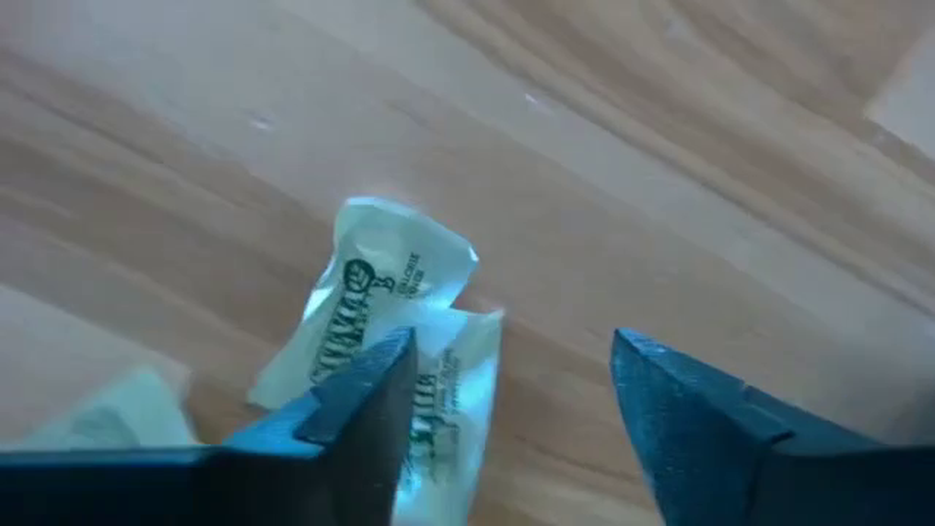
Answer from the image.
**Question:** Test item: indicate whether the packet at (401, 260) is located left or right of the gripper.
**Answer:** Left.

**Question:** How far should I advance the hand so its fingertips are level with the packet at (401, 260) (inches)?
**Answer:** Roughly 0.3 in.

